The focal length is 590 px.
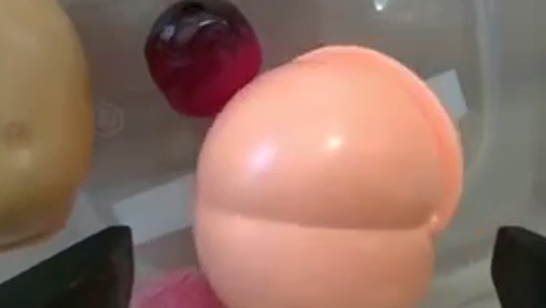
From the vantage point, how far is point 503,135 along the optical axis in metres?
0.148

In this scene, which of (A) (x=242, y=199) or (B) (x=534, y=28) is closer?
(A) (x=242, y=199)

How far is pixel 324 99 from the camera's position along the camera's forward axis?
0.313 ft

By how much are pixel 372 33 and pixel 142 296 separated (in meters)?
0.080

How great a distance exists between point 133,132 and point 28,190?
1.63 inches

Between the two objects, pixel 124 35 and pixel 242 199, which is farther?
pixel 124 35

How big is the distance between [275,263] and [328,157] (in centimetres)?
1.9

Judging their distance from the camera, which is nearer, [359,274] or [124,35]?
[359,274]

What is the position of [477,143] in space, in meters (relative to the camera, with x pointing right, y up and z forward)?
(0.052, 0.003, 0.148)

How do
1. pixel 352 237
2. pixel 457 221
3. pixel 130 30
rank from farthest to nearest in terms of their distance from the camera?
pixel 457 221, pixel 130 30, pixel 352 237

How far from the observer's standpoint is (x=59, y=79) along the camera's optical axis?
0.104 metres

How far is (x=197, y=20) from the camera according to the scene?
0.375ft

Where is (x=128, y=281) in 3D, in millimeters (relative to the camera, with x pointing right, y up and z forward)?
(-25, -22, 103)

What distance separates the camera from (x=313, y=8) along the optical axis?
0.135 m

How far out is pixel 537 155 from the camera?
15.1 centimetres

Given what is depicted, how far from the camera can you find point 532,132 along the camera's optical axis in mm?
149

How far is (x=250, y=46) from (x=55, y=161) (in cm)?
4.3

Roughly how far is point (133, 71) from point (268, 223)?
2.35 inches

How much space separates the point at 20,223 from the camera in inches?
4.12

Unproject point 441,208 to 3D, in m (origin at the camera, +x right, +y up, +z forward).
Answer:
(0.029, -0.009, 0.100)

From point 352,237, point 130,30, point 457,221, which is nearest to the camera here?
point 352,237

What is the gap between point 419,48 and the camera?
0.140 meters

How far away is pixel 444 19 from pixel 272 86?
5.9 cm
